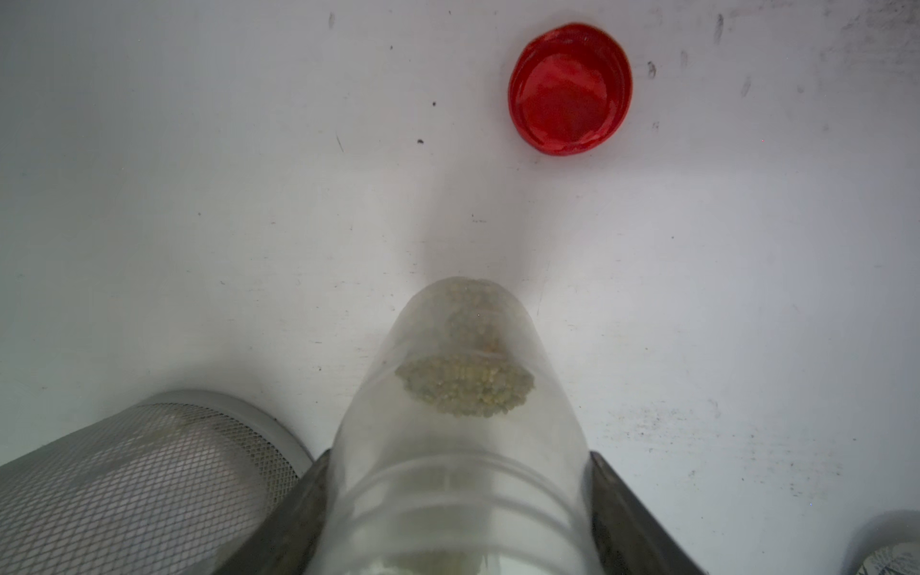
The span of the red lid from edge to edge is 6.7 cm.
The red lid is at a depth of 18.5 cm.
